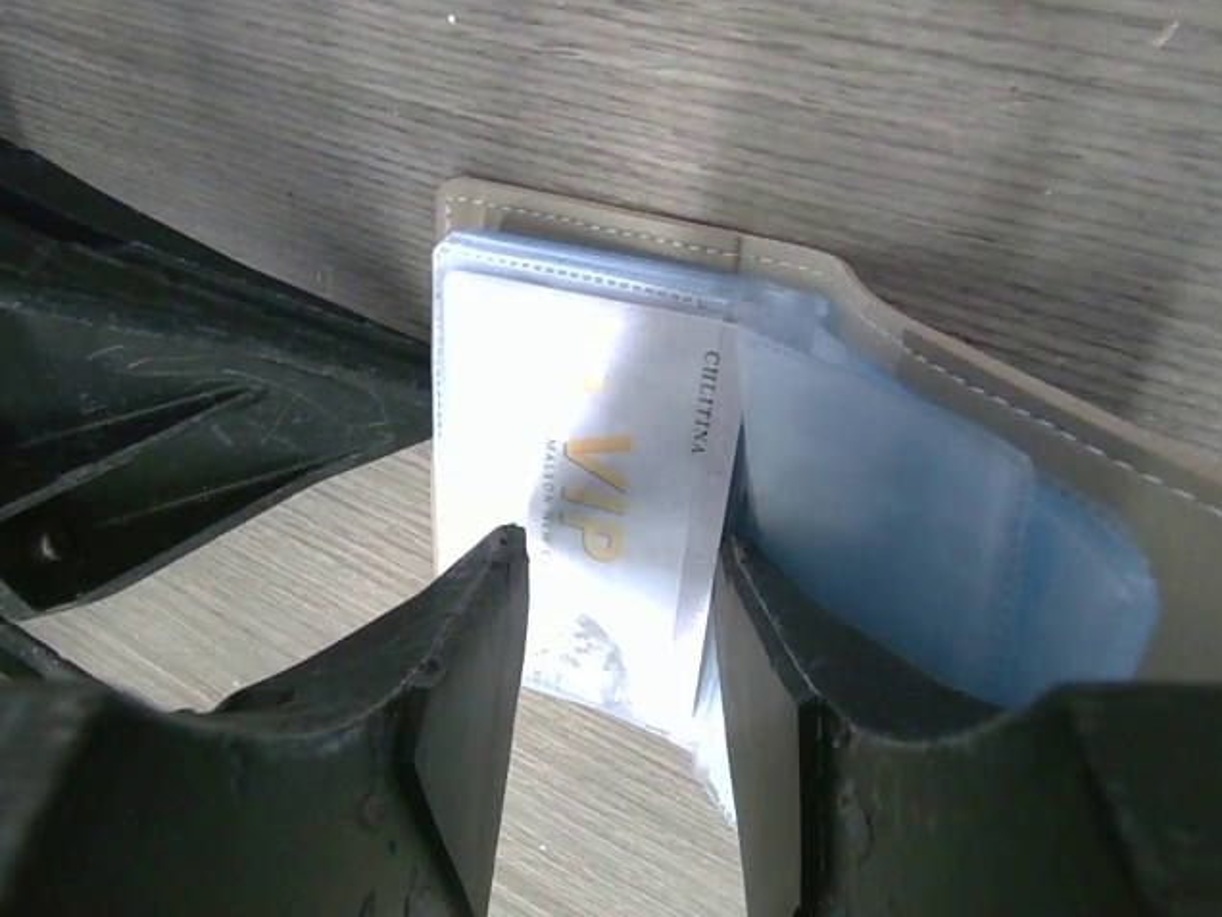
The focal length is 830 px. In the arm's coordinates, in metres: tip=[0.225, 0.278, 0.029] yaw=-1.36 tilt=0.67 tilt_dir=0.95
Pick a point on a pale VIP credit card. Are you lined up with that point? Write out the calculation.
Pale VIP credit card: at (586, 418)
Going straight down, the gripper lands at: (617, 552)
Error right in the picture ≈ -0.006 m
Error up in the picture ≈ 0.026 m
Picture right, in the arm's axes = (cos(yaw), sin(yaw)) = (cos(-1.36), sin(-1.36)) = (0.209, -0.978)
Picture up, in the arm's axes = (-sin(yaw), cos(yaw)) = (0.978, 0.209)
Move = error right · picture right + error up · picture up = -0.006 · (0.209, -0.978) + 0.026 · (0.978, 0.209) = (0.024, 0.011) m
Target = tip + move = (0.225, 0.278) + (0.024, 0.011) = (0.249, 0.289) m
Distance to move = √(0.024² + 0.011²) = 0.026 m
Lined up (within 0.02 m)? 0.026 ≥ 0.02, so no
